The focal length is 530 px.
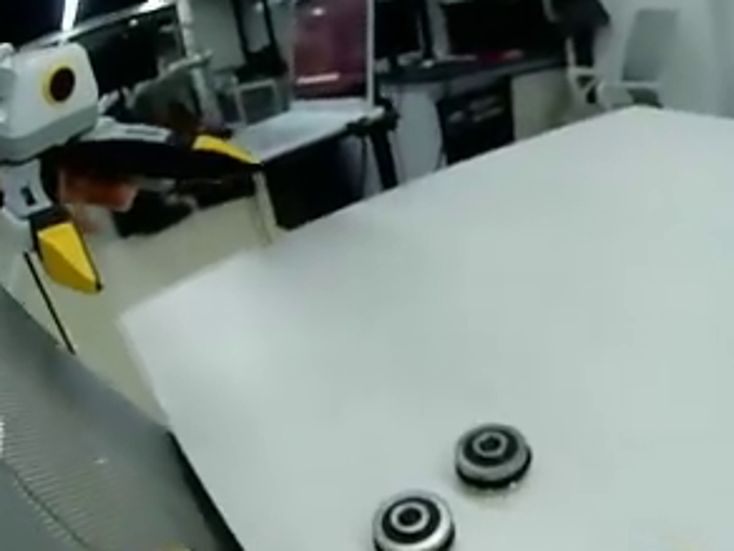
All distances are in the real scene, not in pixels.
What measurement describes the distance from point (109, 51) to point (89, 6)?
1554 mm

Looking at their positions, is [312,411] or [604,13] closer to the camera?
[312,411]

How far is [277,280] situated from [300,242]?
0.103m

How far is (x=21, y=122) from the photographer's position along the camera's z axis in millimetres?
262

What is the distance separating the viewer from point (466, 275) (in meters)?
0.509

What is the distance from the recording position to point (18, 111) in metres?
0.258

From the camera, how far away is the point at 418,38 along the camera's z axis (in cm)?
291.7

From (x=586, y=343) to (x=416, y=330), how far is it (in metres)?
0.140

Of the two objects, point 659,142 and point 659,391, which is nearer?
point 659,391

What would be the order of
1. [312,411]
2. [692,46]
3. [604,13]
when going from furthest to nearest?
1. [604,13]
2. [692,46]
3. [312,411]

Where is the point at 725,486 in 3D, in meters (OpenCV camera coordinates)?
(0.193, 0.116, 0.226)

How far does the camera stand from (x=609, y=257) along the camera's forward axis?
18.92 inches

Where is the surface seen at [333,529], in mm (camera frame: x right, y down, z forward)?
(-22, 141, 274)

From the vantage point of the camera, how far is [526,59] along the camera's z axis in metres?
2.361

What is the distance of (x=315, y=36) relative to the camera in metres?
0.902

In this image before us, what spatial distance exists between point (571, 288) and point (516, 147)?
532mm

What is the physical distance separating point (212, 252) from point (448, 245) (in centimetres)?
249.4

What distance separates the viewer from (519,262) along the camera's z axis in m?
0.512

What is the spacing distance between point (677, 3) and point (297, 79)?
6.175 feet

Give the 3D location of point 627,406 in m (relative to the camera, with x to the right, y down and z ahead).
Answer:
(0.166, 0.084, 0.304)

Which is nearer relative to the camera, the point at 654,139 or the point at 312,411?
the point at 312,411

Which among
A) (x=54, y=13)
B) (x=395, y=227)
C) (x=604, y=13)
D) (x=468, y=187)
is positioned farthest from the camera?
(x=54, y=13)

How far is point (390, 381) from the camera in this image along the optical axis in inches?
15.20
